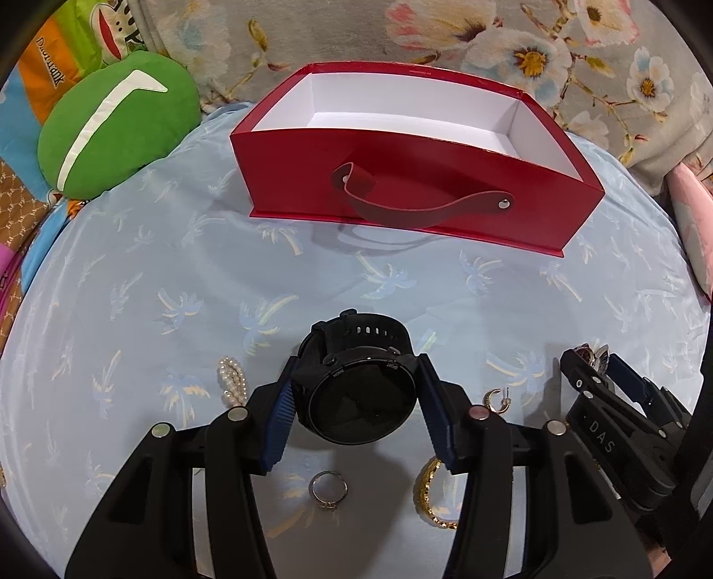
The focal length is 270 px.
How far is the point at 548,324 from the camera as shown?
0.183m

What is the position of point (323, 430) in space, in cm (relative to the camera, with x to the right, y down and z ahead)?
(-1.3, 5.6, 9.9)

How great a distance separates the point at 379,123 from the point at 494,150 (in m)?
0.169

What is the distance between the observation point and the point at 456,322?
0.185 meters

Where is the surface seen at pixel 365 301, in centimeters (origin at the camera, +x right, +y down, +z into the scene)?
(0.6, 0.9, 19.4)

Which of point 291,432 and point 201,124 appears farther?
point 201,124

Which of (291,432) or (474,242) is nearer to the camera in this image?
(291,432)

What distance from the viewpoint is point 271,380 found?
0.521ft

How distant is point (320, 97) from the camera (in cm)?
34.2

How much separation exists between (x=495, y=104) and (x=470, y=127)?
0.059 metres

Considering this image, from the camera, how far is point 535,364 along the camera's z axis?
0.164 metres

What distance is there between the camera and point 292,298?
0.194m

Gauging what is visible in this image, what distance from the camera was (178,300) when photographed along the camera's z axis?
190 mm

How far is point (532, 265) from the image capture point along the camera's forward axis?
220 millimetres

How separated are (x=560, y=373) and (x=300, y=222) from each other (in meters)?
0.255

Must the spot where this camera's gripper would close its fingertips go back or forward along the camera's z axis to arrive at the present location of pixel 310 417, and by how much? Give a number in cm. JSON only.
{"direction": "back", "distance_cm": 3.6}

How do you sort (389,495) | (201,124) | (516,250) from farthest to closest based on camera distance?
(201,124)
(516,250)
(389,495)

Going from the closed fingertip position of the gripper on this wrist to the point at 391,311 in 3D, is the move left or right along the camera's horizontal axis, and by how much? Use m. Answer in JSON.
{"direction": "right", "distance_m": 0.025}

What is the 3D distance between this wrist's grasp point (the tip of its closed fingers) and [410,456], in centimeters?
6.7

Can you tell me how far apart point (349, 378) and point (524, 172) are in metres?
0.190

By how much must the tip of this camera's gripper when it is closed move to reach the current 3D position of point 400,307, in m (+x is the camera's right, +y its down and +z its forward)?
(0.031, -0.022, 0.061)

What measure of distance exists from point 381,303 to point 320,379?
0.111 m

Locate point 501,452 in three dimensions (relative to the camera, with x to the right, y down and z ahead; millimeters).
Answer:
(37, 42, 55)

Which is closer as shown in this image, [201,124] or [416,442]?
[416,442]

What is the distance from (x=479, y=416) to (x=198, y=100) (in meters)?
0.644

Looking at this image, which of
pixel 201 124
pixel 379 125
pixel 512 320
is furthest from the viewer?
pixel 201 124

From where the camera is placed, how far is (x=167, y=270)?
0.681 ft
